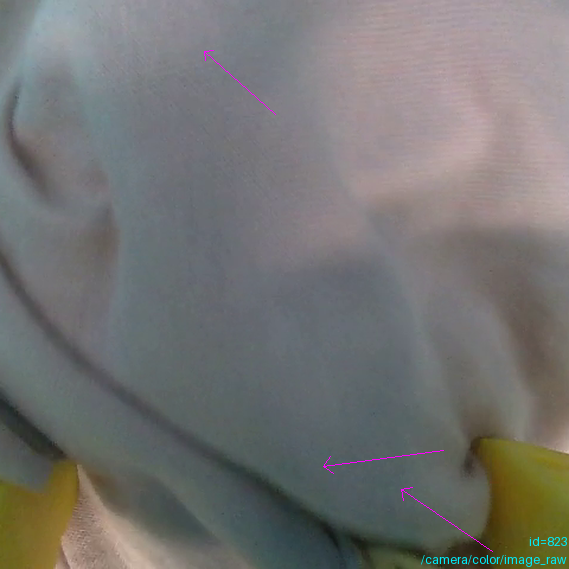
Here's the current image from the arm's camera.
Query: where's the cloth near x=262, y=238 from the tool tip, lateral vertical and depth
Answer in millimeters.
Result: left by 2, up by 47, forward by 1
